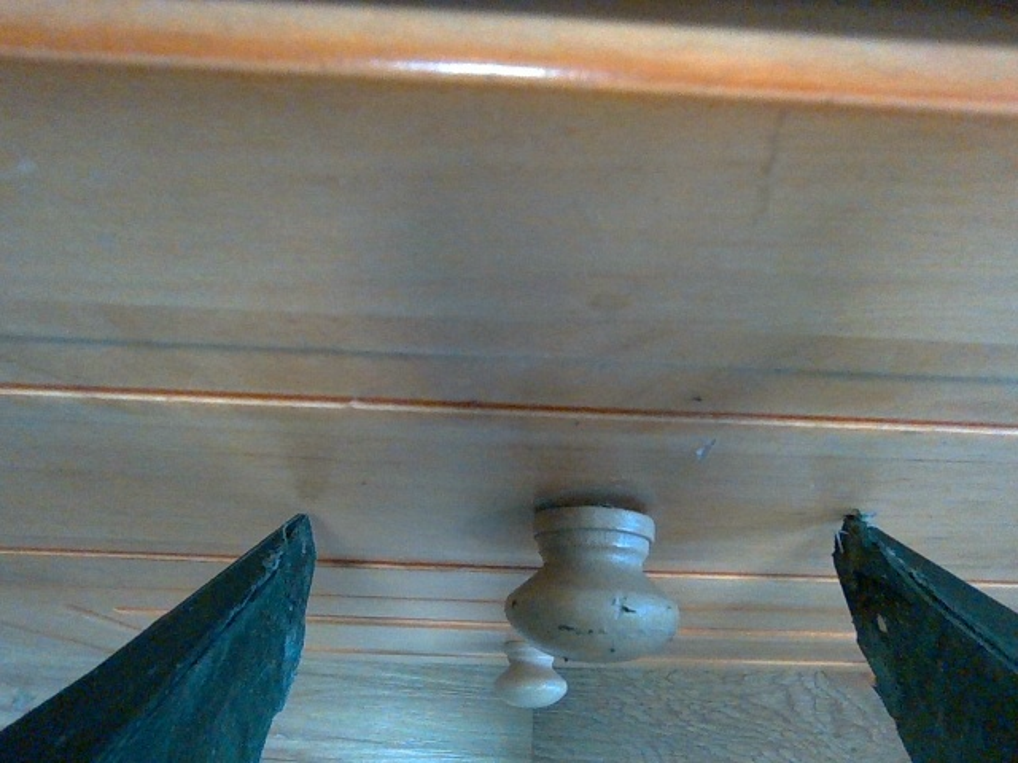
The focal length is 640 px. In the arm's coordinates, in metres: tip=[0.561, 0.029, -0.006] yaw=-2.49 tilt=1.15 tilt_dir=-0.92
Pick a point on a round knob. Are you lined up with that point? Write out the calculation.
Round knob: at (528, 684)
Spot straight below the gripper: (559, 530)
Offset right in the image ≈ 0.001 m
Offset up in the image ≈ 0.004 m
Image right, in the arm's axes = (cos(yaw), sin(yaw)) = (cos(-2.49), sin(-2.49)) = (-0.795, -0.606)
Image up, in the arm's axes = (-sin(yaw), cos(yaw)) = (0.606, -0.795)
Move = offset right × image right + offset up × image up = 0.001 × (-0.795, -0.606) + 0.004 × (0.606, -0.795) = (0.002, -0.004) m
New position = tip + move = (0.561, 0.029) + (0.002, -0.004) = (0.563, 0.025) m
Length of the move = √(0.002² + (-0.004)²) = 0.004 m
Lined up (within 0.02 m)? 0.004 < 0.02, so yes
